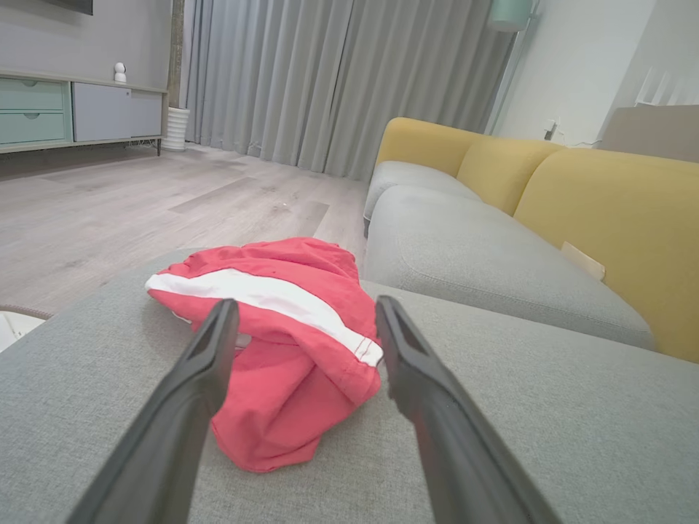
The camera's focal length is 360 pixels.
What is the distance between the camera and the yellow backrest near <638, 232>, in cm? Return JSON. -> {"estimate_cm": 96.6}
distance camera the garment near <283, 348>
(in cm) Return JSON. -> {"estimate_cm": 24.6}
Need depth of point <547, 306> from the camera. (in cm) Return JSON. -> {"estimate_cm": 74.3}
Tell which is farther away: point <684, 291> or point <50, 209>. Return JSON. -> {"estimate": "point <50, 209>"}
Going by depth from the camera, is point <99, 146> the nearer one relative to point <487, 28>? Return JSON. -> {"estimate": true}
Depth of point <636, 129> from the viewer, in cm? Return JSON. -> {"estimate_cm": 157.6}
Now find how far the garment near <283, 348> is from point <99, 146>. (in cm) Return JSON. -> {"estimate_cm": 327.0}
